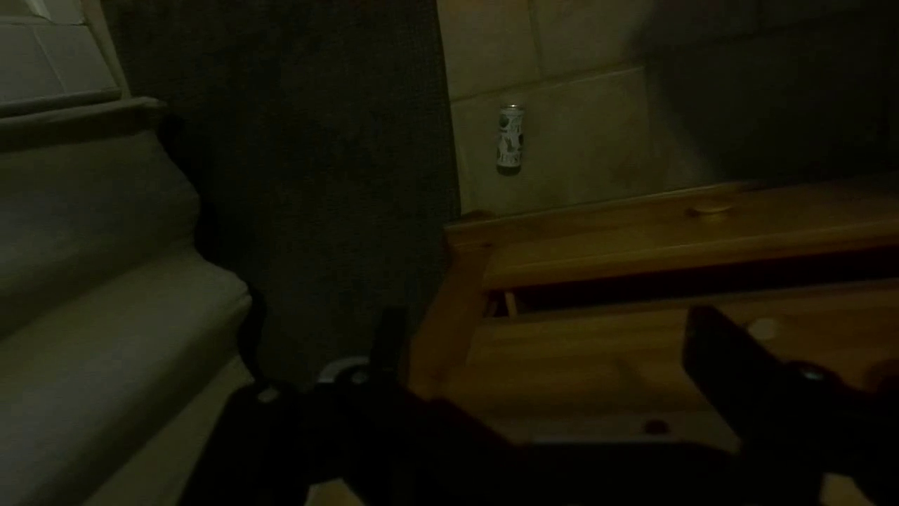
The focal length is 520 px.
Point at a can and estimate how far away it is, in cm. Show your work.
Pixel: (510, 140)
Edge pixels: (508, 174), (512, 104)
Size in pixels = sqrt((512 - 508)^2 + (174 - 104)^2) = 70 px
Actual size: about 10.9 cm
Distance = focal length * actual size / size in pixels = 520 * 10.9 / 70 = 81.0 cm
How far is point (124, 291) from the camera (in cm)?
79.4
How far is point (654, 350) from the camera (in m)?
0.43
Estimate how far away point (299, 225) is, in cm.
94.3
